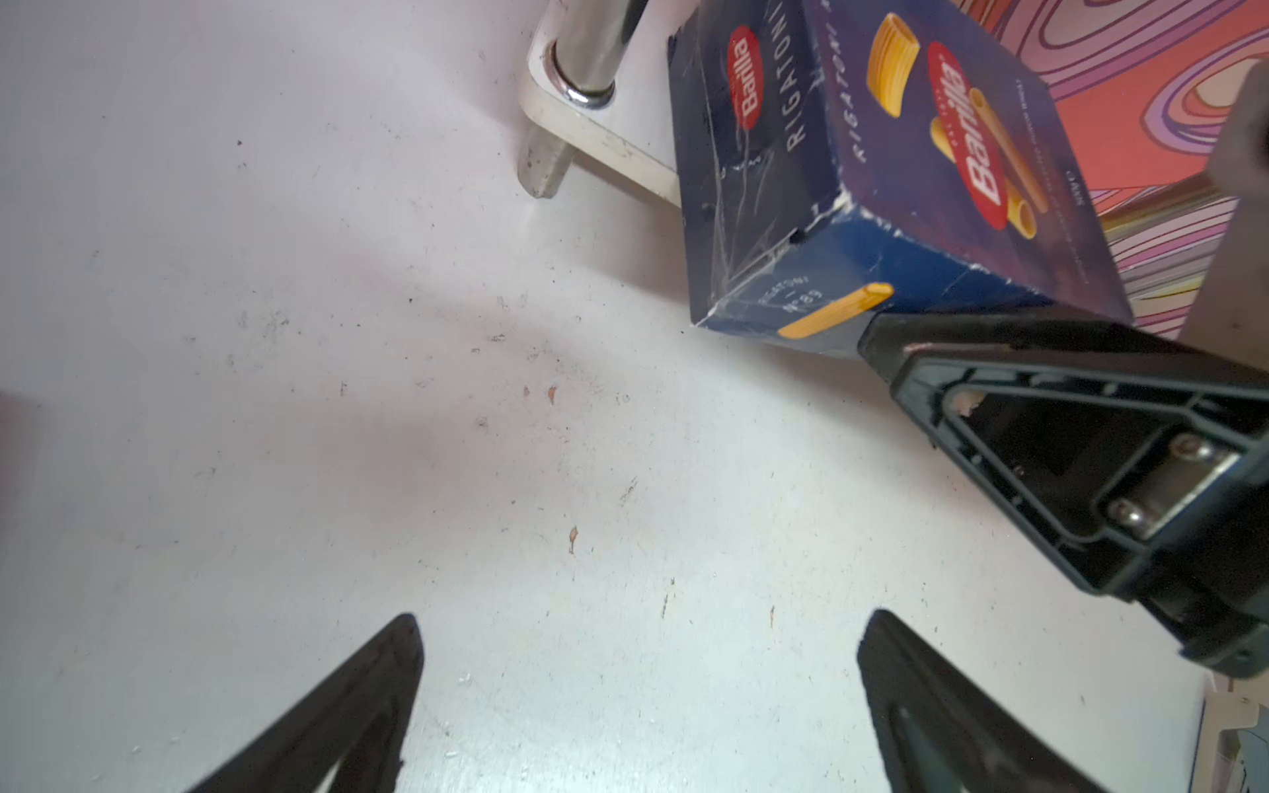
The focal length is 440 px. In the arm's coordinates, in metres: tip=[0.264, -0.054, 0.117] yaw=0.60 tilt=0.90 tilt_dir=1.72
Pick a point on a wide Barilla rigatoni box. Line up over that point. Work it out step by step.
Wide Barilla rigatoni box: pixel (883, 183)
Going straight down, the gripper lands at: (510, 597)
Offset right in the image ~ 0.070 m
Offset up in the image ~ 0.117 m
Image right, in the arm's axes = (cos(yaw), sin(yaw)) = (cos(0.60), sin(0.60)) = (0.825, 0.565)
Image up, in the arm's axes = (-sin(yaw), cos(yaw)) = (-0.565, 0.825)
Move = offset right * image right + offset up * image up = 0.070 * (0.825, 0.565) + 0.117 * (-0.565, 0.825) = (-0.008, 0.136) m
New position = tip + move = (0.264, -0.054) + (-0.008, 0.136) = (0.256, 0.082) m
Length of the move = sqrt((-0.008)**2 + 0.136**2) = 0.136 m
Lined up before moving (within 0.02 m)? 0.136 >= 0.02, so no
